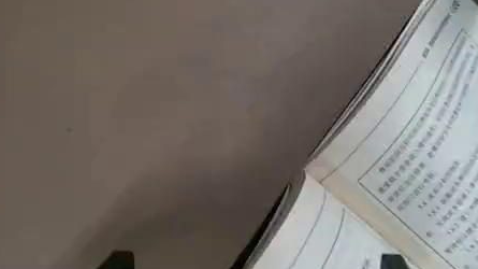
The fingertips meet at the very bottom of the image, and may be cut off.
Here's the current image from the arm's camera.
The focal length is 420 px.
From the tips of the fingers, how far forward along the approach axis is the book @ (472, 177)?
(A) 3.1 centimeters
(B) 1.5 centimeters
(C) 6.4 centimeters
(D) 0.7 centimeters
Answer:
C
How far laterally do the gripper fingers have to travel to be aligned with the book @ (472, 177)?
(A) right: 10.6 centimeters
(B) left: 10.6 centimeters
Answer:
A
